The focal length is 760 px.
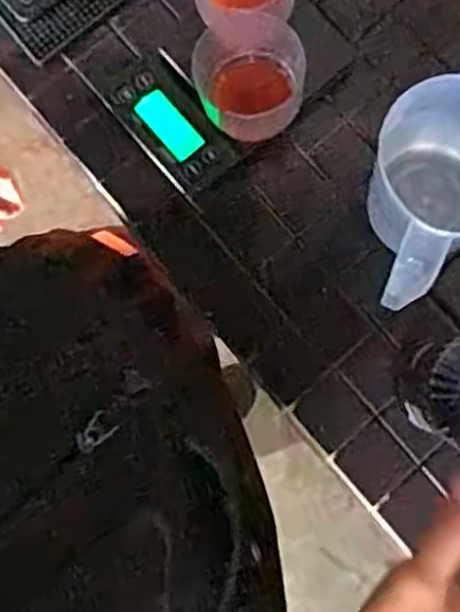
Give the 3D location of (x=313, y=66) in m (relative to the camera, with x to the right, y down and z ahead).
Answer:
(0.072, -0.210, 0.640)

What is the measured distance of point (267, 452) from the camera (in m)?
1.484

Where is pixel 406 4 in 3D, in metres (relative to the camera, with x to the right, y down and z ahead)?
(0.163, -0.279, 0.662)

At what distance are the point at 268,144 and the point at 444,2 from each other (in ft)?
0.723

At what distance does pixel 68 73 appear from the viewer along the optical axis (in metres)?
0.671

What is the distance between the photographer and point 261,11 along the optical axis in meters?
0.555

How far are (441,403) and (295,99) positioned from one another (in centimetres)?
27.1

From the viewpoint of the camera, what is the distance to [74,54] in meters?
0.677

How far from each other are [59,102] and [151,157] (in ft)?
0.318

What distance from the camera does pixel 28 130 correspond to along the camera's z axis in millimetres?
1569

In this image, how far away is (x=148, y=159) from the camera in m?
0.663

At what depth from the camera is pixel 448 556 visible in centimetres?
39.1

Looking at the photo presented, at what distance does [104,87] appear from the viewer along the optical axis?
665 millimetres

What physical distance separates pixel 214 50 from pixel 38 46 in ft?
0.637

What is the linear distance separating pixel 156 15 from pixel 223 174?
16.9 cm

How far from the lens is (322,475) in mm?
1487

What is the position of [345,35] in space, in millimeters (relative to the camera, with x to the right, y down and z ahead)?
(104, -245, 656)
